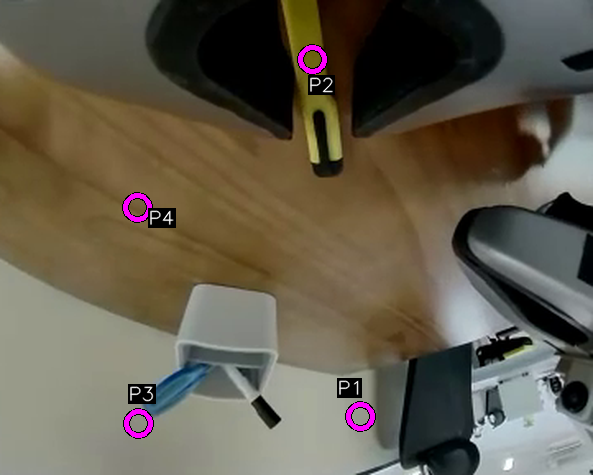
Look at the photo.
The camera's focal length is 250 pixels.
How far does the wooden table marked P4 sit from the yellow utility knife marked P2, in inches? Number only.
5.7
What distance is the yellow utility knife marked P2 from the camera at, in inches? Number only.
4.1
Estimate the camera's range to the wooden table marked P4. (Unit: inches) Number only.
6.3
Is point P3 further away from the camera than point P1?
no
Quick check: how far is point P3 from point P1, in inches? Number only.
21.6
